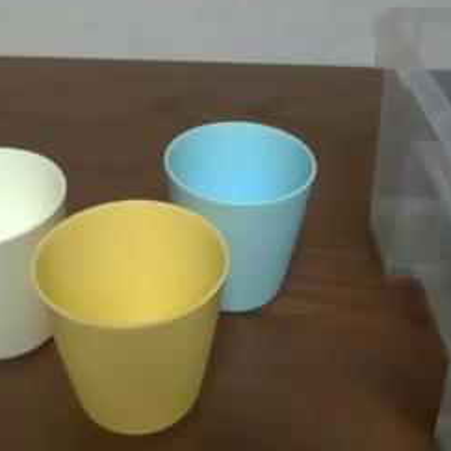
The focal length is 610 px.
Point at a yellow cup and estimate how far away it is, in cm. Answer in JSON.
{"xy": [130, 260], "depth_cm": 27.9}
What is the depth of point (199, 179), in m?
0.335
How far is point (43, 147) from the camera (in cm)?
46.2
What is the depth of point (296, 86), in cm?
57.2
